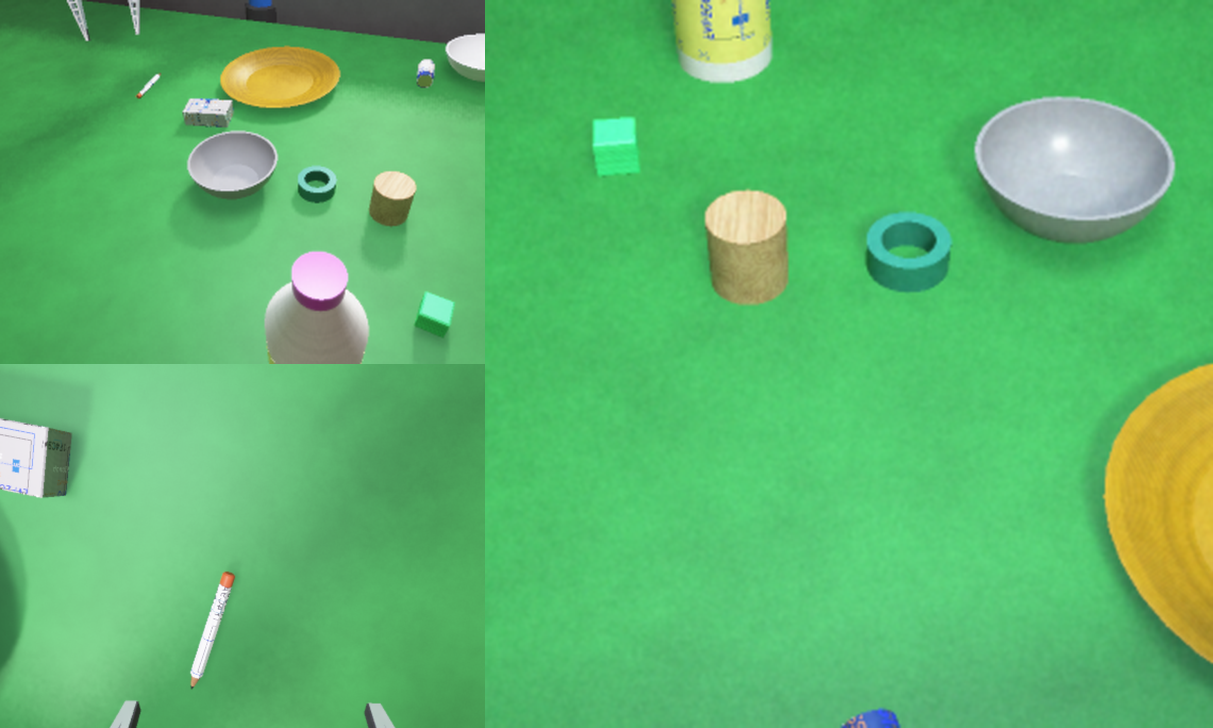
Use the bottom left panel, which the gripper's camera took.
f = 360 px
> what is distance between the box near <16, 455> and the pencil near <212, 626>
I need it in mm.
154mm.
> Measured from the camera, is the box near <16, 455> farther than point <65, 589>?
No.
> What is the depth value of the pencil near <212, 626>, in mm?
236mm.
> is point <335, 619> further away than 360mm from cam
No.
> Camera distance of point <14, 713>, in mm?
268mm.
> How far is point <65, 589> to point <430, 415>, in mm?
255mm.
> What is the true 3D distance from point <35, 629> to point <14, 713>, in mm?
71mm.
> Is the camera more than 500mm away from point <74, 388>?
No.
